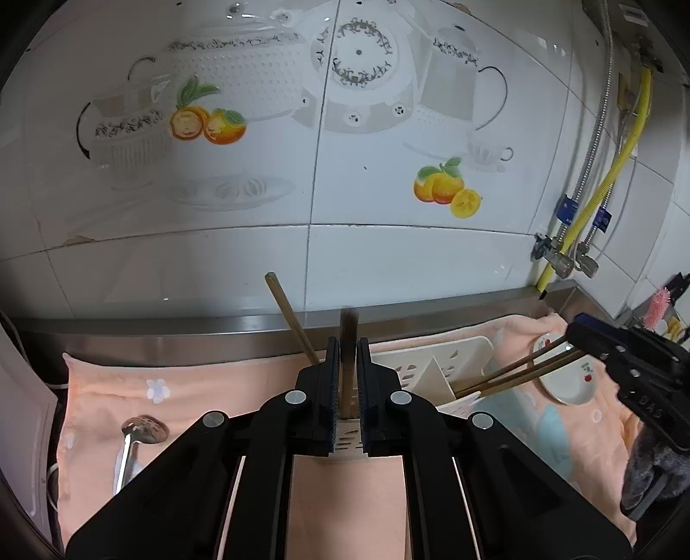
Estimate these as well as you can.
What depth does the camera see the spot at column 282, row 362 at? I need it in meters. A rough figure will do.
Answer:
Somewhere near 0.29 meters.
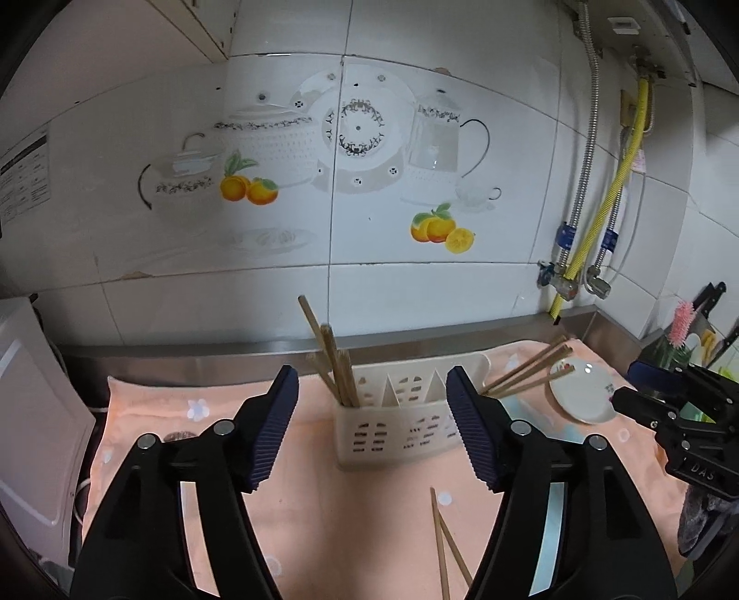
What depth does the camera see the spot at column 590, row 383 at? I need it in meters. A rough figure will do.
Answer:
Somewhere near 0.46 meters.
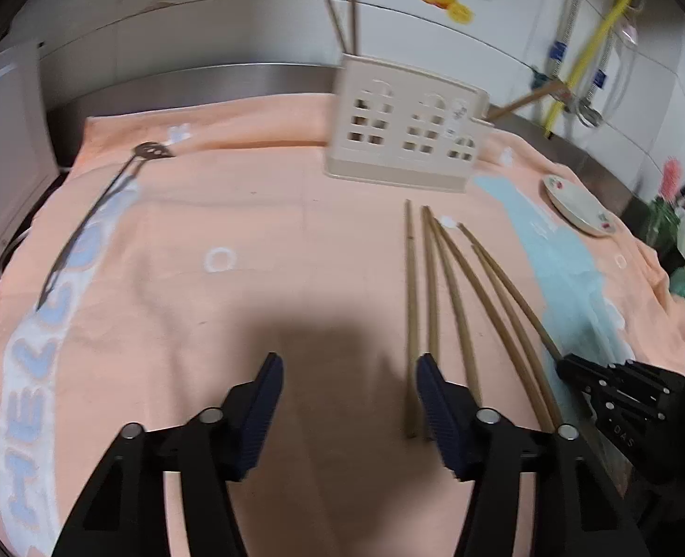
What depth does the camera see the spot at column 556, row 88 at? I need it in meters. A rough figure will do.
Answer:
Somewhere near 0.21 meters.
